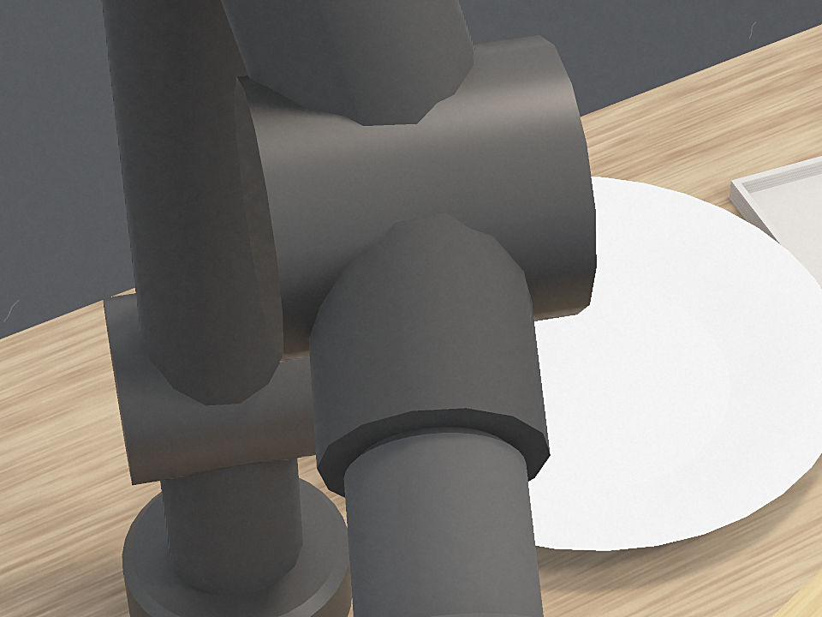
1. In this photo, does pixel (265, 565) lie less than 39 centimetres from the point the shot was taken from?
no
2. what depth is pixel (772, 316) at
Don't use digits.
ninety-seven centimetres
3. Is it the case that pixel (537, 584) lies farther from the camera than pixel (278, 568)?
no
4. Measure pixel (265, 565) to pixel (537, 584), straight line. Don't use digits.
thirty-seven centimetres
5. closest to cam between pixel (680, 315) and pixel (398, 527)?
pixel (398, 527)
